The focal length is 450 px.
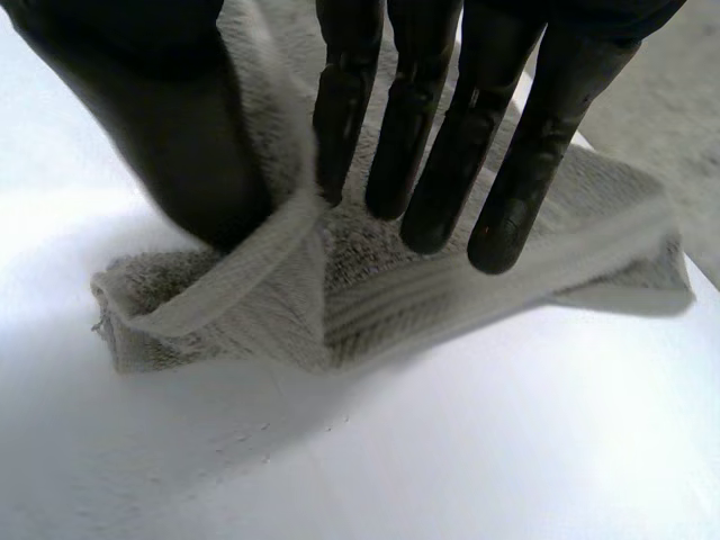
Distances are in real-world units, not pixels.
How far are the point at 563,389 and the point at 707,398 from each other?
16.4 centimetres

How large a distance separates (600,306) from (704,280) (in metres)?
0.197

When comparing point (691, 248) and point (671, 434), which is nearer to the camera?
point (671, 434)

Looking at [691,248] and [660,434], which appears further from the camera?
[691,248]

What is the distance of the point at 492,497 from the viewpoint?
26.0cm

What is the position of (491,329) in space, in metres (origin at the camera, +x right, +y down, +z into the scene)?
(0.099, 0.046, 0.326)

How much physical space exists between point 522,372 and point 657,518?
129mm

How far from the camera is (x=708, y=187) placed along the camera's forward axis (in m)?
0.483

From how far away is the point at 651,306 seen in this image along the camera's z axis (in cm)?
41.3

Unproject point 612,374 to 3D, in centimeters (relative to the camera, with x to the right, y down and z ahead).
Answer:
(20.5, 8.6, 35.1)

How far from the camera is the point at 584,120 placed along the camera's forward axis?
55.8cm

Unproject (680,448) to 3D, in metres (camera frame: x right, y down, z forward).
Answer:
(0.249, 0.140, 0.338)

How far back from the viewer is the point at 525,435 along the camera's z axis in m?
0.290

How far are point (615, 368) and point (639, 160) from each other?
29.7 cm

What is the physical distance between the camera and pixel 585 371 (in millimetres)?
340

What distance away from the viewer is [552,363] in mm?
332

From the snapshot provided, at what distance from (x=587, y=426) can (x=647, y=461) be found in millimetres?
54

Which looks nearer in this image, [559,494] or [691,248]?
[559,494]

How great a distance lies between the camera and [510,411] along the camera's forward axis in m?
0.296

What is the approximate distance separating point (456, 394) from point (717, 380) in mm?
285

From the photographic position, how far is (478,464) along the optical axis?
0.267m
